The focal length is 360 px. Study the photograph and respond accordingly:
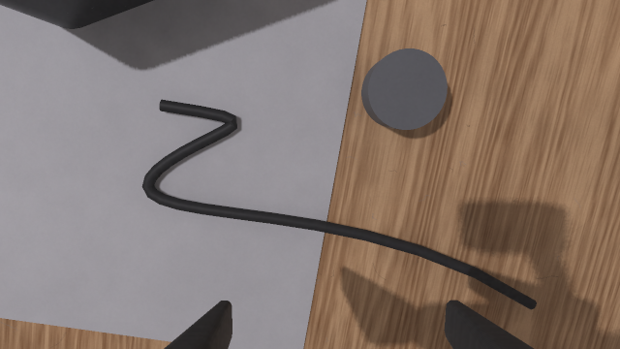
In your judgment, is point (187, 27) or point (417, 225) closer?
point (187, 27)

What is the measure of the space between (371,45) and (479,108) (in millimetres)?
70

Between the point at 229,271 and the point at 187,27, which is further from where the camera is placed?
the point at 229,271

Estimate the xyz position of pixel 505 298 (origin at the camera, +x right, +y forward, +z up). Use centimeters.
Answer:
(12.0, 21.9, -7.6)

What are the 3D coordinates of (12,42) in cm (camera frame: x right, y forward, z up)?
(-15.7, 18.9, 7.0)

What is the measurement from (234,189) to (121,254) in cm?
7.7

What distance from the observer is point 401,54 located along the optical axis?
0.17m

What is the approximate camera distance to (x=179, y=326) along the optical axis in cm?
21.7

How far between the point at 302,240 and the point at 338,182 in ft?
0.13

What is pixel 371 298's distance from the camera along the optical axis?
21.8 cm

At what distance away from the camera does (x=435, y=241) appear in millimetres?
213

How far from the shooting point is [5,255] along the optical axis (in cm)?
20.8

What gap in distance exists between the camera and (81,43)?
190 millimetres

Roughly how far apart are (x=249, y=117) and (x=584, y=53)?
7.39 inches

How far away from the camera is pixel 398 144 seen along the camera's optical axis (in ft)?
0.67

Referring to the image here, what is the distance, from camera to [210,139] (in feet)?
0.63
